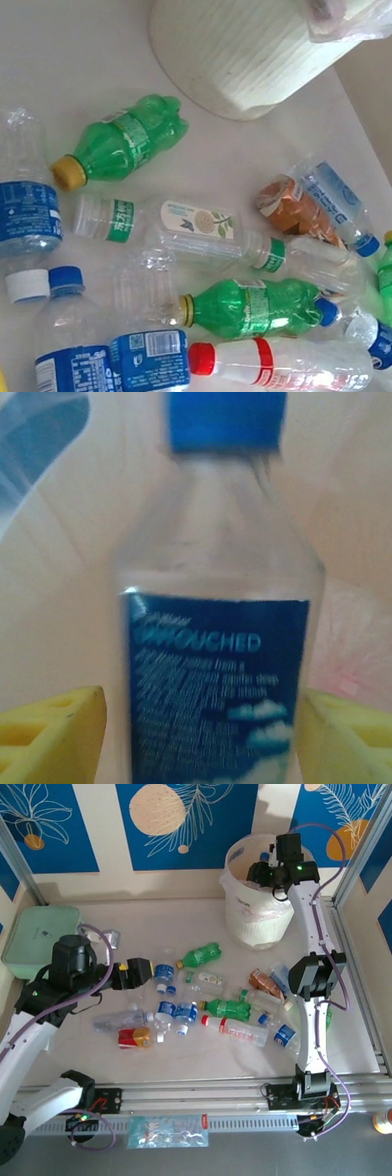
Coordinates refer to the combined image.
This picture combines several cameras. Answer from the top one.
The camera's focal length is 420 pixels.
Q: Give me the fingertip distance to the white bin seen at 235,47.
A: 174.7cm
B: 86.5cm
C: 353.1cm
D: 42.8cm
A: D
